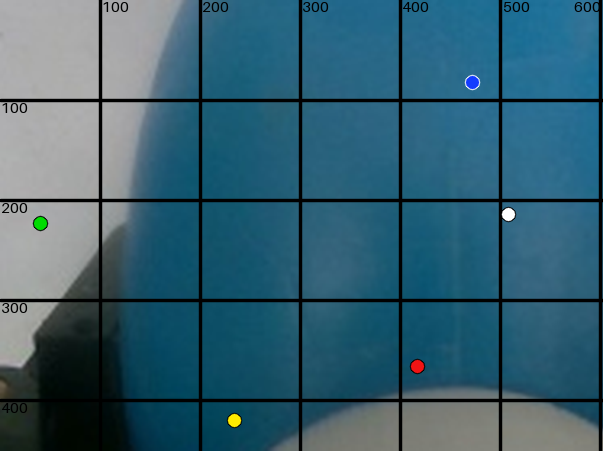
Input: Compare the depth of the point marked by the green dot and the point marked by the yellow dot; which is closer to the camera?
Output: The point marked by the yellow dot
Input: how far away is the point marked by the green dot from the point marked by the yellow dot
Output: Around 18.1 cm
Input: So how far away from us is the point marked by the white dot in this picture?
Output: Around 6.6 cm
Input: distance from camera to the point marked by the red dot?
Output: Around 6.4 cm
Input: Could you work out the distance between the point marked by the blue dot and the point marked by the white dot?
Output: Around 1.4 cm
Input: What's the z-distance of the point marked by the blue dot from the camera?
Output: Around 6.8 cm
